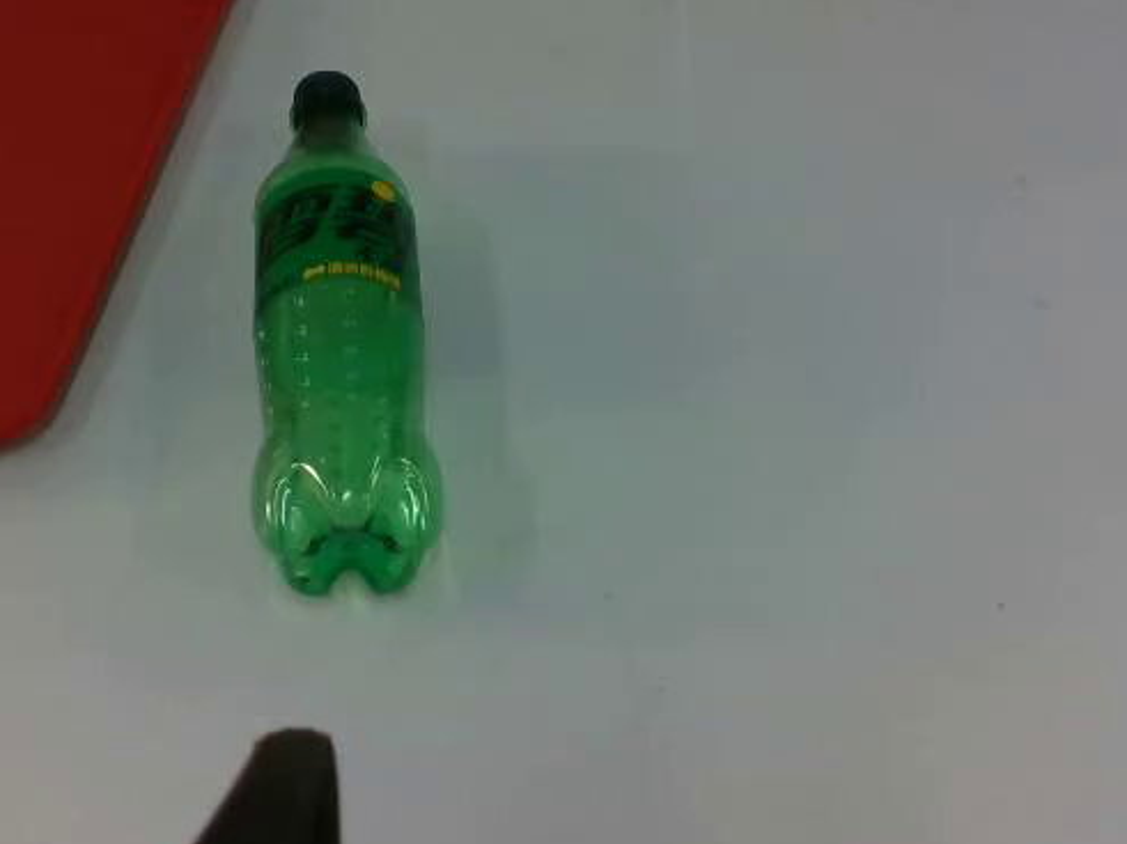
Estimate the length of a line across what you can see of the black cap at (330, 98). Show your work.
Physical size ≈ 2.7 cm
Edge pixels: (293, 101), (360, 97)
Size in the image = √((360 - 293)² + (101 - 97)²) = 67 px
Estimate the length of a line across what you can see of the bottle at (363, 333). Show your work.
Physical size ≈ 5.8 cm
Edge pixels: (255, 333), (423, 333)
Size in the image = 423 - 255 = 168 px
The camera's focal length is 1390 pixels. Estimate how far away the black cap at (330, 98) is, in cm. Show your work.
Depth = focal length × physical size / size in the image = 1390 × 2.7 / 67 = 56.0 cm
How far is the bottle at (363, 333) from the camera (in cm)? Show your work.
Depth = focal length × physical size / size in the image = 1390 × 5.8 / 168 = 48.0 cm
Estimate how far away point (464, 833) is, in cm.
40.9
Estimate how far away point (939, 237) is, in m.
0.571
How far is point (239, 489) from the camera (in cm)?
49.4
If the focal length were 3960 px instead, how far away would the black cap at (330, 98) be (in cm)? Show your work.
Depth = focal length × physical size / size in the image = 3960 × 2.7 / 67 = 159.6 cm
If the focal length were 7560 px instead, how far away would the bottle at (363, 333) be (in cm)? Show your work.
Depth = focal length × physical size / size in the image = 7560 × 5.8 / 168 = 261.0 cm
